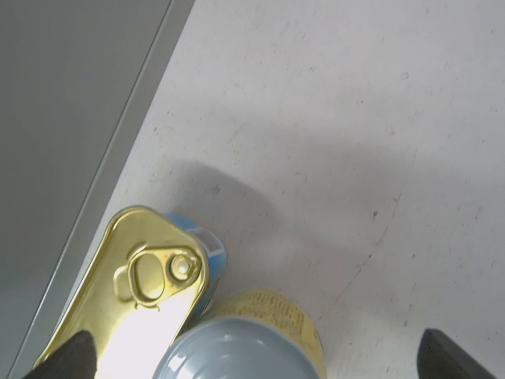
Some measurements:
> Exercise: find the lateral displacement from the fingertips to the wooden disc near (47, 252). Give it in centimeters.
Not in the image.
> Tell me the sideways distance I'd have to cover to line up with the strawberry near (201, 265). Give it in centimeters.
Not visible.
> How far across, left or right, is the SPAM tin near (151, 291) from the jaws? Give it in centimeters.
4 to the left
